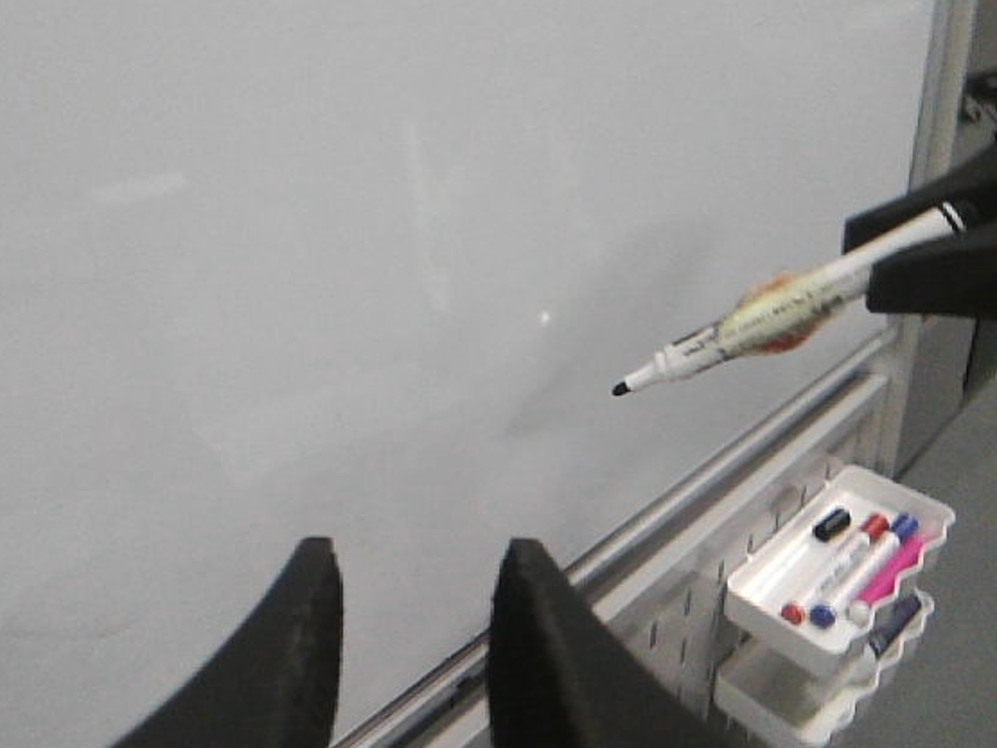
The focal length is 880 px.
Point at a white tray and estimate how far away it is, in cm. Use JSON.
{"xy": [820, 650], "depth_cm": 59.5}
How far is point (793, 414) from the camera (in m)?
0.594
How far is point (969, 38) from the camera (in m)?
0.600
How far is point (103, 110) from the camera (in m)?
0.238
